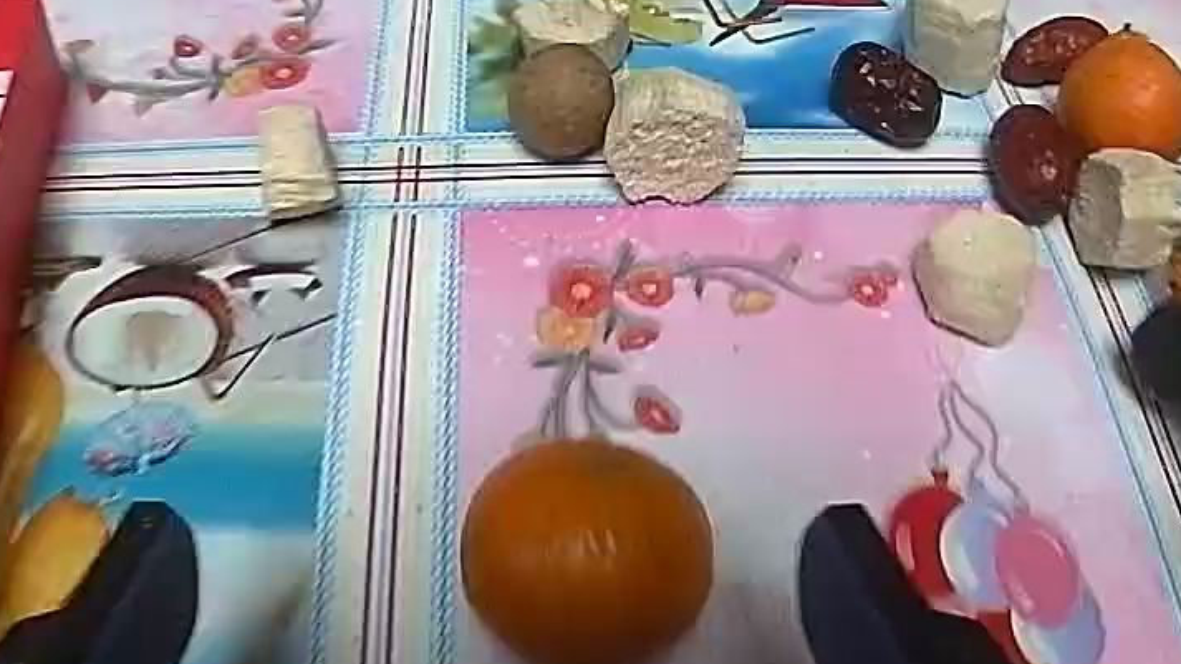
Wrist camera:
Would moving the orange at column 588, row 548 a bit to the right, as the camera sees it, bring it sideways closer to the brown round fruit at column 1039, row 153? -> yes
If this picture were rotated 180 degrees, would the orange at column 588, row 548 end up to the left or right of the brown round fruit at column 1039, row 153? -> right
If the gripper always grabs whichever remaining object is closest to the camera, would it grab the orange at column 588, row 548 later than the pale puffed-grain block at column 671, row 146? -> no
